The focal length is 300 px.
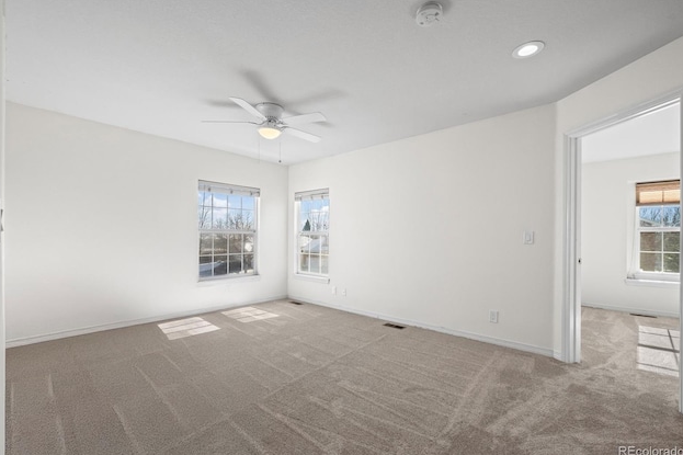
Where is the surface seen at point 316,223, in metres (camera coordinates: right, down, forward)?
(-0.45, -0.08, 5.37)

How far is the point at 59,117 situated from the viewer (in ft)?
10.9

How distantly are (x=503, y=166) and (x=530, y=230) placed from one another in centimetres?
75

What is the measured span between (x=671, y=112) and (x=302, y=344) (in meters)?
4.59

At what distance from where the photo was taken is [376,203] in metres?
4.43

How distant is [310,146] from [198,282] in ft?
8.52

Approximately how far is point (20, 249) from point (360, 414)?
3754 millimetres

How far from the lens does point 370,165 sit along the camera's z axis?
178 inches

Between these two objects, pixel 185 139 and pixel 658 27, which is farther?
pixel 185 139

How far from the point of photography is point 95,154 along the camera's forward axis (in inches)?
140

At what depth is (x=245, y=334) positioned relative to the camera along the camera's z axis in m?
3.54

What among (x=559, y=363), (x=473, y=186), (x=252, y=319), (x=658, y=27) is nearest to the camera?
(x=658, y=27)

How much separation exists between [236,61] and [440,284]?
3.17 meters

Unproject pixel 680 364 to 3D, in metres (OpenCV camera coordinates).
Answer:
(2.23, 0.90, 2.01)

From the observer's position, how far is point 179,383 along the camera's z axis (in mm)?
2401

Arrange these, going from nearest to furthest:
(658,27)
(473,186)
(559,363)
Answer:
(658,27)
(559,363)
(473,186)

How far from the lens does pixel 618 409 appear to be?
6.84 ft

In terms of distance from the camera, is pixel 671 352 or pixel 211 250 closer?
pixel 671 352

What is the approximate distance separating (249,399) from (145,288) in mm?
2622

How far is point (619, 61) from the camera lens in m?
2.28

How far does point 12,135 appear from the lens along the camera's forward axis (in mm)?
3053

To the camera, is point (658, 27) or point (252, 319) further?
point (252, 319)

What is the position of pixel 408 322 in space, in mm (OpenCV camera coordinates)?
(888, 1265, 4026)
